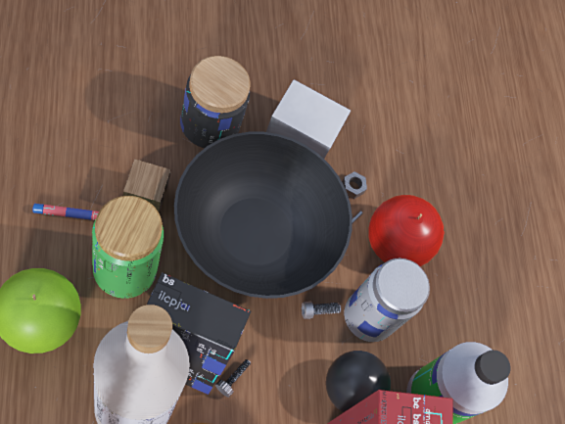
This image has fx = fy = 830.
Please identify which of the ball located at (355, 378) and the box located at (201, 327) is nearest the camera. Answer in a sentence. Answer: The box is nearer.
Compare the depth of the surface at (149, 199) and the surface at (414, 39); which is closer to the camera? Tell me briefly. Answer: The surface at (149, 199), it seems.
From the camera, how far is the surface at (353, 310) in metres? Answer in a sentence. Answer: It's 0.879m away.
What's the distance to the nut located at (358, 181) from the camera position in metres? Tell me briefly. Answer: 0.981m, roughly.
Range to the surface at (238, 138) in metres? Answer in a sentence. Answer: It's about 0.915m away.
What's the distance from my viewpoint to the surface at (206, 151) in metres? Answer in a sentence. Answer: It's 0.898m away.
